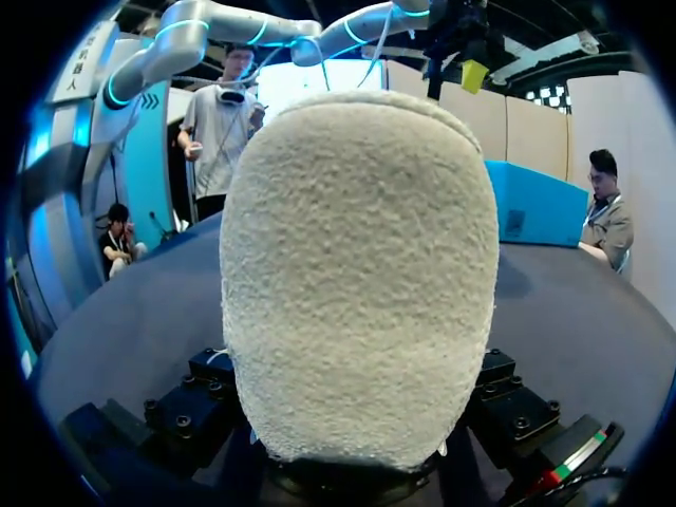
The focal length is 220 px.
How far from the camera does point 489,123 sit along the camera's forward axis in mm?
1692

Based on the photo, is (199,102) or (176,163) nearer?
(199,102)

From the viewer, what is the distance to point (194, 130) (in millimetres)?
751

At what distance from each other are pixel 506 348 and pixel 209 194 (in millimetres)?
1133

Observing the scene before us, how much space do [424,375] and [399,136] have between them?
2.14 inches

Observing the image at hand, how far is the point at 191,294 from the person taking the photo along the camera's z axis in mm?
186

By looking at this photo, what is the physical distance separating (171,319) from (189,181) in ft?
9.080

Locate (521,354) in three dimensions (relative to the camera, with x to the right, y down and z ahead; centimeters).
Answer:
(12.4, 7.0, 11.8)

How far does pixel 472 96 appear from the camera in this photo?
162.2 centimetres

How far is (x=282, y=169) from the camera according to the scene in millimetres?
45

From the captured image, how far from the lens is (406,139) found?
42 mm

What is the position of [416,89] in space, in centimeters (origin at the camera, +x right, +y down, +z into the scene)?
(59.8, -160.5, 157.8)

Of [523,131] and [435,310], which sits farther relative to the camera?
[523,131]

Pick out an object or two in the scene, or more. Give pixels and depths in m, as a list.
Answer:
- shoe (359, 275): 0.045 m

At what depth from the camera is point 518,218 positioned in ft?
1.024

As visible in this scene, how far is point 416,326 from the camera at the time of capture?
0.151ft

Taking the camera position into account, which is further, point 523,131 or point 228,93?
point 523,131

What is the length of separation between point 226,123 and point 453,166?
1.243 m
